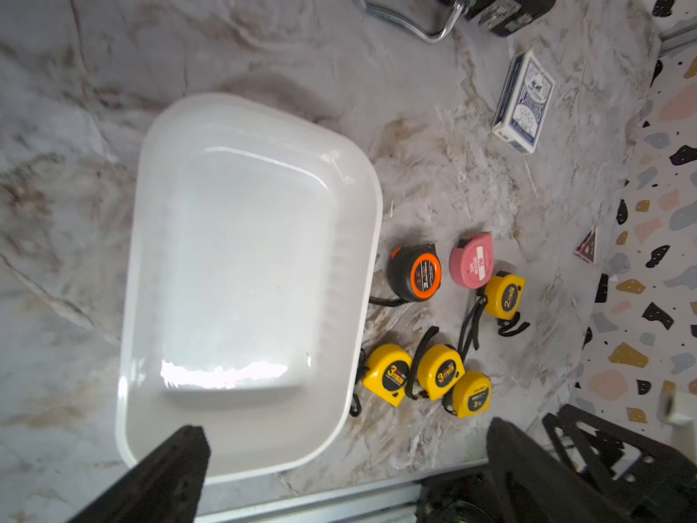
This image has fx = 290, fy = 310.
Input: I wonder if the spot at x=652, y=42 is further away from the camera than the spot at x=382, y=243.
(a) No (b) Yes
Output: (b) Yes
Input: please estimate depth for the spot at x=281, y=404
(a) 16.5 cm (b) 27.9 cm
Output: (b) 27.9 cm
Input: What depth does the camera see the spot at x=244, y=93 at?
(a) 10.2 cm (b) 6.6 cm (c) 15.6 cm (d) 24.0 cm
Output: (d) 24.0 cm
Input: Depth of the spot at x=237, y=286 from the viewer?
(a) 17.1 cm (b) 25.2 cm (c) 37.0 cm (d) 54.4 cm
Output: (b) 25.2 cm
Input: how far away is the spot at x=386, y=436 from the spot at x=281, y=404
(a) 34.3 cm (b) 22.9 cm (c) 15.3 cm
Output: (c) 15.3 cm
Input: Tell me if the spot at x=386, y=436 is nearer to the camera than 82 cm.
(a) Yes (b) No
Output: (a) Yes
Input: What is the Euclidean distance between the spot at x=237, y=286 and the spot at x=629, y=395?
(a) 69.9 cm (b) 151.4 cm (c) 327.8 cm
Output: (a) 69.9 cm
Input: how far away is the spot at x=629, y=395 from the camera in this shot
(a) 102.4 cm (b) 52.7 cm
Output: (b) 52.7 cm
